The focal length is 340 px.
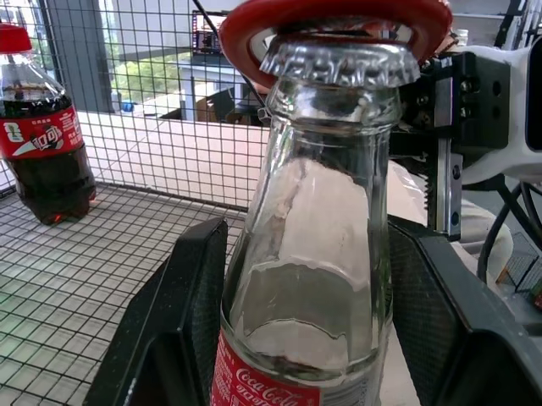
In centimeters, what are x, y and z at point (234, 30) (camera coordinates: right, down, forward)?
(-0.8, -3.6, 7.0)

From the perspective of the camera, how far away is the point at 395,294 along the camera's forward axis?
83 mm

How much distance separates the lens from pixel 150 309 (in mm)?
62

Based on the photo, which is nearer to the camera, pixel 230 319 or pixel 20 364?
pixel 230 319

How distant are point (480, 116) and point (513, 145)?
19mm

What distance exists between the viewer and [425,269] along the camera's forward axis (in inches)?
2.68

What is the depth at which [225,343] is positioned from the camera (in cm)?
8.5

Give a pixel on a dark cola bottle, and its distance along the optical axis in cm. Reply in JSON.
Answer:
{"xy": [41, 136], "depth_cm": 25.5}

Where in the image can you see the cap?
(341, 59)

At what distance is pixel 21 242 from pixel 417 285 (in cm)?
31.5

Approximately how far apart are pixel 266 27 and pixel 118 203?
31.6 cm

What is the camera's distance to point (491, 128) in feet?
0.435

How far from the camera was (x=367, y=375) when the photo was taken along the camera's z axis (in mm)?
83

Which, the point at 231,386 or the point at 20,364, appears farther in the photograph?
the point at 20,364

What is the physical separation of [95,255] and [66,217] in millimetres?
65

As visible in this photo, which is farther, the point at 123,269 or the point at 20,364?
the point at 123,269

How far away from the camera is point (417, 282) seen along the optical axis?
7.2 centimetres

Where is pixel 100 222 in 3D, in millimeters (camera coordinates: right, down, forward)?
(-159, 17, 311)

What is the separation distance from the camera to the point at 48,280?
9.47 inches

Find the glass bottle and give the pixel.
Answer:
[306,278]
